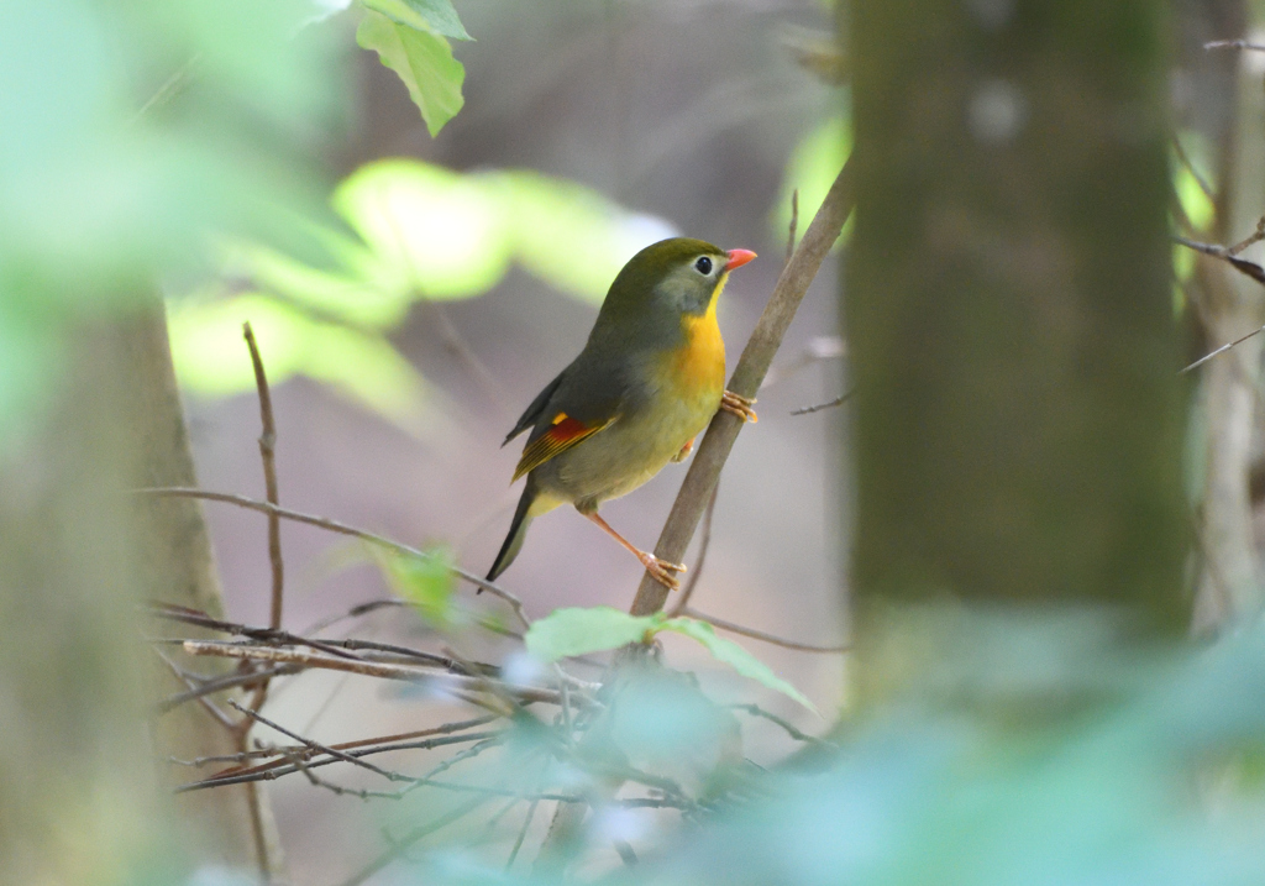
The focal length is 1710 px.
Q1. What distance is the small bird perched @ [631, 392] from the camera at, in mm? Format: JSON
A1. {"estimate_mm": 584}

Q2. Pick the farther one: the point at [1101, 79] or the point at [176, 242]. Format: JSON
A2. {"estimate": "point at [1101, 79]"}

Q3. i need the depth for the point at [1198, 335]
Measure in mm. Format: JSON
A3. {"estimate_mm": 538}

Q4. Camera distance of the point at [1059, 677], in mm? Format: JSON
A4. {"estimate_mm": 286}

